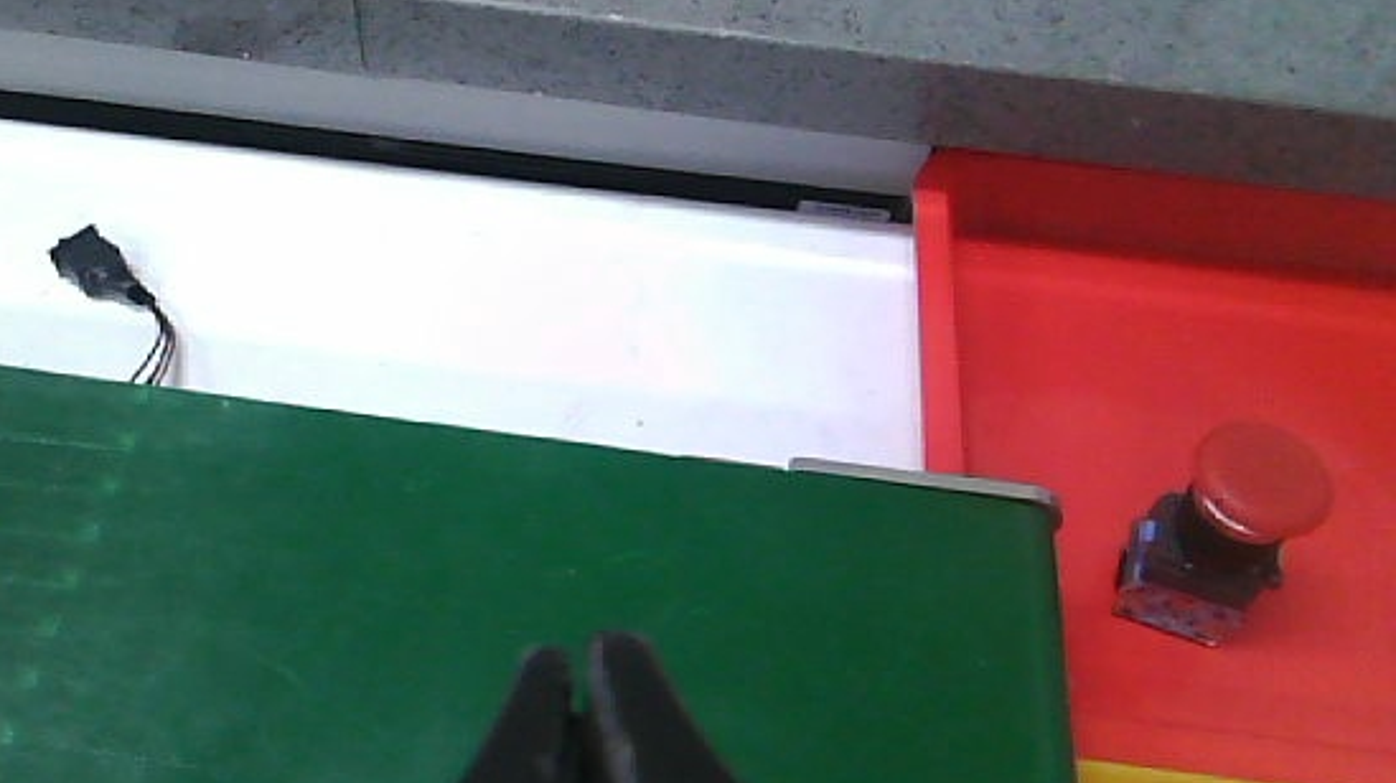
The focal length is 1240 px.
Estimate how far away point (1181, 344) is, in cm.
48.1
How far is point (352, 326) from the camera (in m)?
0.478
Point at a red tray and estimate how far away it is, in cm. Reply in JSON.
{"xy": [1109, 311], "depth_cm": 49.0}
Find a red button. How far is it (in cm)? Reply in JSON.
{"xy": [1262, 489], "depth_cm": 35.6}
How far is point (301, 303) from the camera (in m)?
0.484
